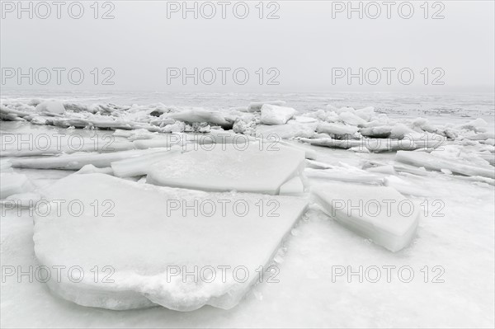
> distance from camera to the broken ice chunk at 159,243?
The camera is separated from the broken ice chunk at 159,243 by 1.98 m.
